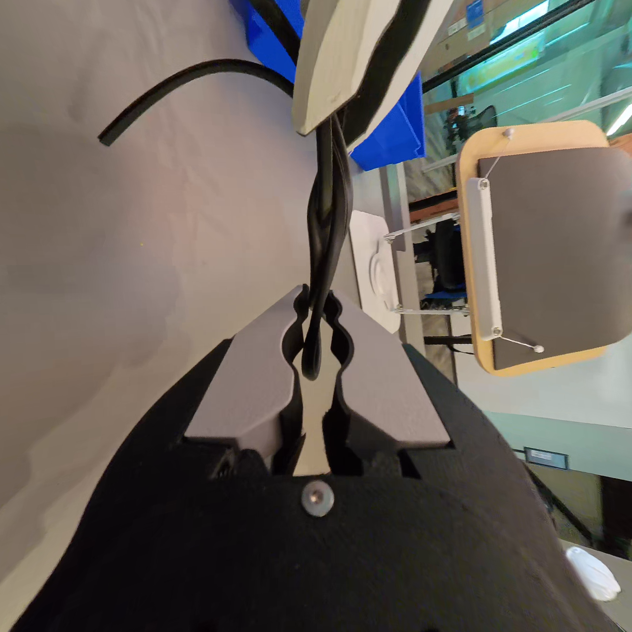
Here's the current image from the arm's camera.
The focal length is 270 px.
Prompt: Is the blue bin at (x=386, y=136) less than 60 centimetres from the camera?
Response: yep

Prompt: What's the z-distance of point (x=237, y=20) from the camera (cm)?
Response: approximately 25.9 centimetres

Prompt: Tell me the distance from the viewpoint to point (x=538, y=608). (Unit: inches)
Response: approximately 1.5 inches

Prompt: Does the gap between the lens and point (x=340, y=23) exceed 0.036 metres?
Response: yep

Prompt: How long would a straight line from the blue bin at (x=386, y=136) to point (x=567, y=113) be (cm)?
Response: approximately 409.1 centimetres

